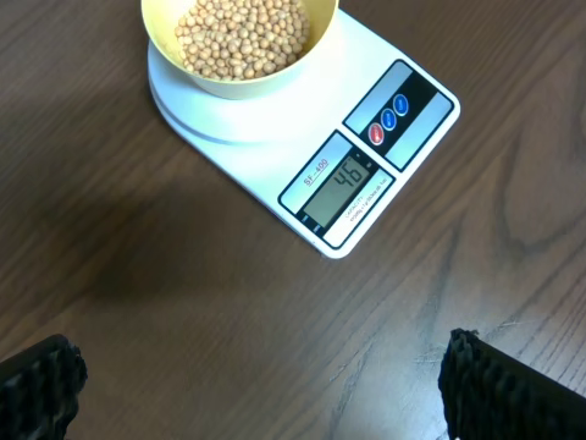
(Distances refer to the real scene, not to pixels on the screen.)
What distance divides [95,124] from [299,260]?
0.19 metres

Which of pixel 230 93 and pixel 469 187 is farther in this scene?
pixel 469 187

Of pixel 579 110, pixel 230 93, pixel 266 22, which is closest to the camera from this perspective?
pixel 230 93

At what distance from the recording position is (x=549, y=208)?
299 mm

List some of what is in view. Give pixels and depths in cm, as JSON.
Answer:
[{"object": "scale", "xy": [274, 138], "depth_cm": 27.2}, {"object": "small blue label", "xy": [321, 159], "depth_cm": 28.0}, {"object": "buttons", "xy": [390, 120], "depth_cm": 29.0}]

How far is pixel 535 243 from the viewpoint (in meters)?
0.29

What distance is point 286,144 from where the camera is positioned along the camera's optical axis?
27.9cm

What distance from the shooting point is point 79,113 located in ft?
1.00

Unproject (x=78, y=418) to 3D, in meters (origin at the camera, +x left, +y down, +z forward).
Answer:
(0.148, 0.137, 0.260)

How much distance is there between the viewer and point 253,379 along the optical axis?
269mm

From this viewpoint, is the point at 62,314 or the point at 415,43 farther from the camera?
the point at 415,43

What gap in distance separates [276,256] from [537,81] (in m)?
0.24

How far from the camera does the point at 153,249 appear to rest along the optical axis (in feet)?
0.94

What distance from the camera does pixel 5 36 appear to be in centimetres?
31.9

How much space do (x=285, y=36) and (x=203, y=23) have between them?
57 millimetres

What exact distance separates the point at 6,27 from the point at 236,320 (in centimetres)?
31.7

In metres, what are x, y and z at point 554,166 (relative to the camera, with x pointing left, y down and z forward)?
(-0.192, -0.039, 0.305)

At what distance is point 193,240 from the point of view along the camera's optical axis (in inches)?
11.32
